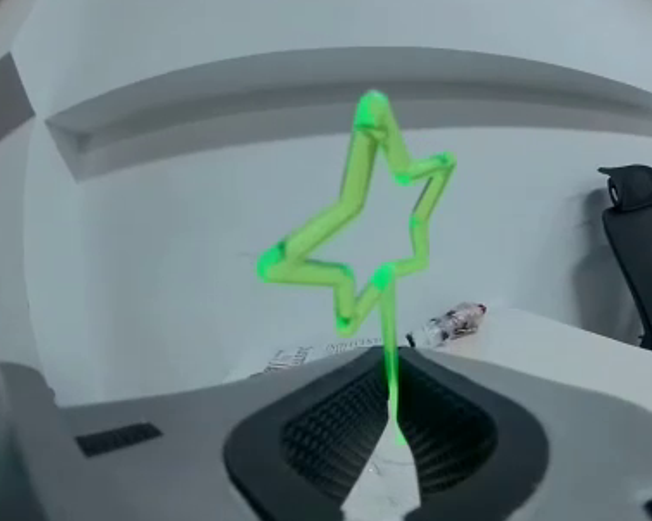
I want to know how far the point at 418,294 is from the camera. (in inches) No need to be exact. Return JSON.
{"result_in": 27}
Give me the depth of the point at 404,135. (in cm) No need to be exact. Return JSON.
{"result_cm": 66}
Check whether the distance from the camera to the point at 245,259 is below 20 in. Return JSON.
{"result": false}
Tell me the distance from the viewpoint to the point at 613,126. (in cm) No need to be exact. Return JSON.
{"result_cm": 61}
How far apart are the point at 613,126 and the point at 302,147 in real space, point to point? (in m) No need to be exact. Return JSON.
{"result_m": 1.35}
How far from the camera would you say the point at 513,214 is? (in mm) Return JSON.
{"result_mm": 655}
